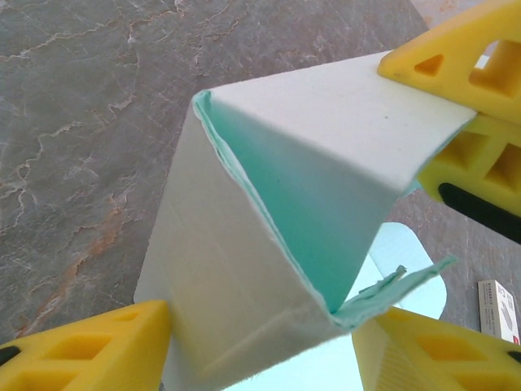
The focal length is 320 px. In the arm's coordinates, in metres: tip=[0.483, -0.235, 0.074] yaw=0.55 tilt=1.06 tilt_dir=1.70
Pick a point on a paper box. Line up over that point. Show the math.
Paper box: pixel (244, 269)
Going straight down, the gripper lands at: (183, 328)
Gap right in the picture ≈ -0.025 m (as if seen from straight overhead; perspective puts the point's pixel right of the landing spot)
Gap up in the picture ≈ 0.003 m
Picture right, in the arm's axes = (cos(yaw), sin(yaw)) = (cos(0.55), sin(0.55)) = (0.853, 0.523)
Picture up, in the arm's axes = (-sin(yaw), cos(yaw)) = (-0.523, 0.853)
Move = gap right × picture right + gap up × picture up = -0.025 × (0.853, 0.523) + 0.003 × (-0.523, 0.853) = (-0.023, -0.011) m
New position = tip + move = (0.483, -0.235) + (-0.023, -0.011) = (0.460, -0.246) m
Length of the move = √((-0.023)² + (-0.011)²) = 0.025 m
Lined up before the move (within 0.02 m)? 0.025 ≥ 0.02, so no
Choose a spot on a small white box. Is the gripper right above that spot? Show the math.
Small white box: pixel (497, 305)
Going straight down, the gripper lands at: (183, 328)
Gap right in the picture ≈ 0.279 m
Gap up in the picture ≈ 0.026 m
Picture right, in the arm's axes = (cos(yaw), sin(yaw)) = (cos(0.55), sin(0.55)) = (0.853, 0.523)
Picture up, in the arm's axes = (-sin(yaw), cos(yaw)) = (-0.523, 0.853)
Move = gap right × picture right + gap up × picture up = 0.279 × (0.853, 0.523) + 0.026 × (-0.523, 0.853) = (0.224, 0.168) m
New position = tip + move = (0.483, -0.235) + (0.224, 0.168) = (0.707, -0.067) m
Length of the move = √(0.224² + 0.168²) = 0.280 m
Lined up (within 0.02 m)? 0.280 ≥ 0.02, so no
